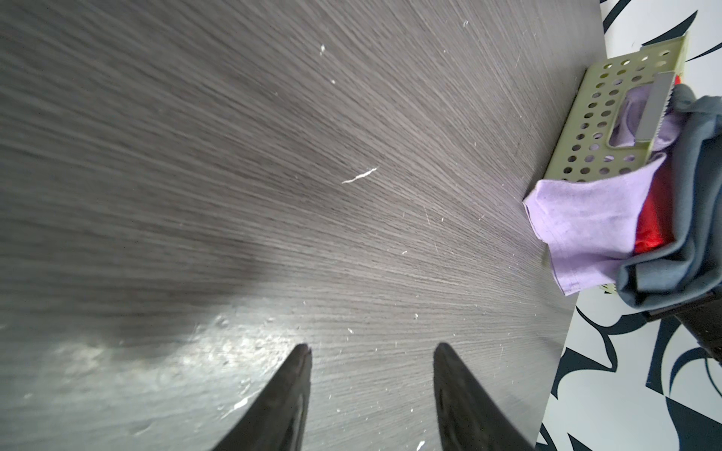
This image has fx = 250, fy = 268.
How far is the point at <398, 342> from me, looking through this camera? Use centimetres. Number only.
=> 18
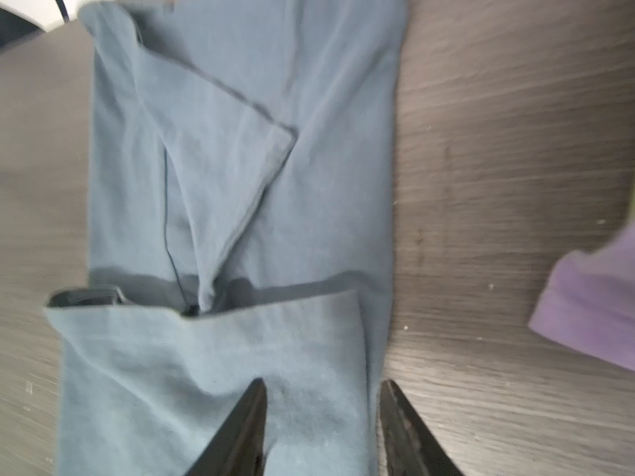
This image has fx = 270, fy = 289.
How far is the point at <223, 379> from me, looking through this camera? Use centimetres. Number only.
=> 16
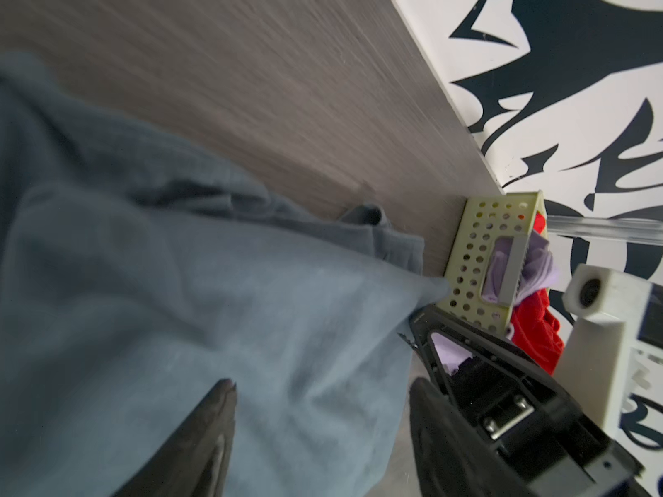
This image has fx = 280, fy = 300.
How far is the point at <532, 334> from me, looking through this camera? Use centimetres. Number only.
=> 35
